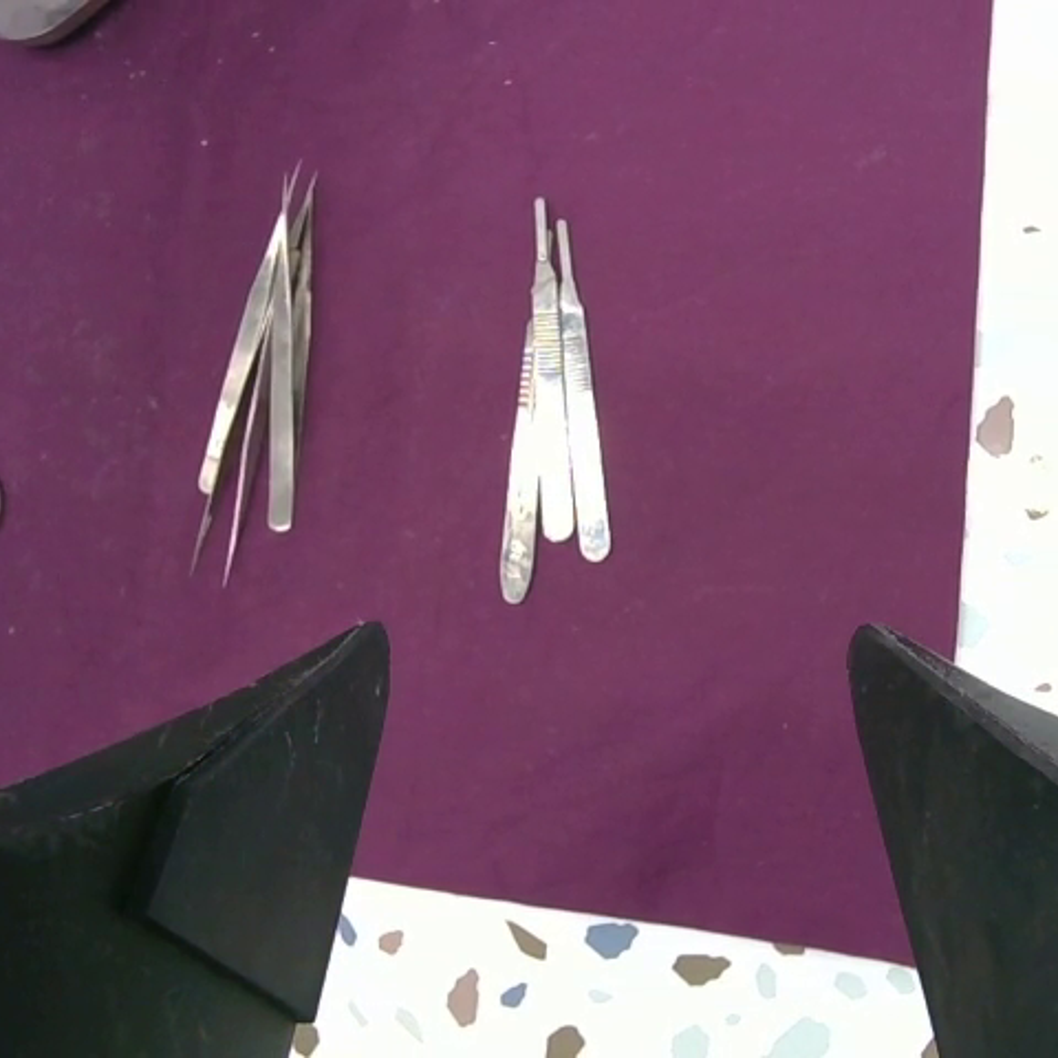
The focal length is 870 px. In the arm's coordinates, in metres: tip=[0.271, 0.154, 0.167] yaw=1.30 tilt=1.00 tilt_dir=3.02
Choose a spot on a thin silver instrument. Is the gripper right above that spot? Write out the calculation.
Thin silver instrument: at (587, 457)
Going straight down, the gripper lands at: (721, 642)
Gap right in the image ≈ -0.046 m
Gap up in the image ≈ 0.065 m
Image right, in the arm's axes = (cos(yaw), sin(yaw)) = (cos(1.30), sin(1.30)) = (0.267, 0.964)
Image up, in the arm's axes = (-sin(yaw), cos(yaw)) = (-0.964, 0.267)
Move = gap right × image right + gap up × image up = -0.046 × (0.267, 0.964) + 0.065 × (-0.964, 0.267) = (-0.075, -0.027) m
Target = tip + move = (0.271, 0.154) + (-0.075, -0.027) = (0.196, 0.127) m
Length of the move = √((-0.075)² + (-0.027)²) = 0.080 m
Lined up (within 0.02 m)? 0.080 ≥ 0.02, so no
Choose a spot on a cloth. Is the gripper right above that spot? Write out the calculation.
Cloth: at (624, 743)
Going straight down, the gripper lands at: (721, 642)
Gap right in the image ≈ -0.034 m
Gap up in the image ≈ -0.034 m
Image right, in the arm's axes = (cos(yaw), sin(yaw)) = (cos(1.30), sin(1.30)) = (0.267, 0.964)
Image up, in the arm's axes = (-sin(yaw), cos(yaw)) = (-0.964, 0.267)
Move = gap right × image right + gap up × image up = -0.034 × (0.267, 0.964) + (-0.034) × (-0.964, 0.267) = (0.024, -0.042) m
Target = tip + move = (0.271, 0.154) + (0.024, -0.042) = (0.295, 0.112) m
Length of the move = √(0.024² + (-0.042)²) = 0.048 m
Lined up (within 0.02 m)? 0.048 ≥ 0.02, so no
